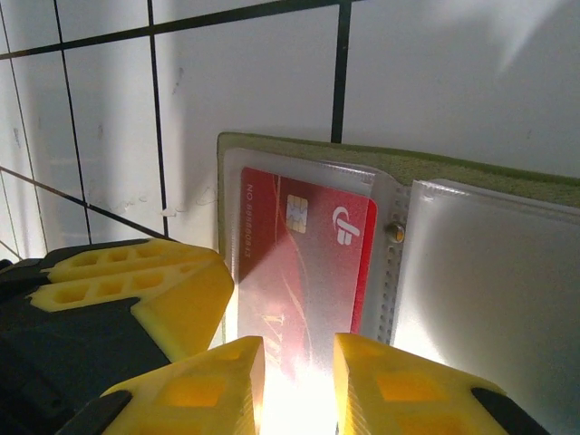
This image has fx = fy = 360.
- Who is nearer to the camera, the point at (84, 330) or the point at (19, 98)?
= point at (84, 330)
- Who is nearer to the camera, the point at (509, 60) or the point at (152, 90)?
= point at (509, 60)
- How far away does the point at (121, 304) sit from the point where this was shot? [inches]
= 4
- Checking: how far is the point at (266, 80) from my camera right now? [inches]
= 5
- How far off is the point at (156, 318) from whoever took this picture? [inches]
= 4
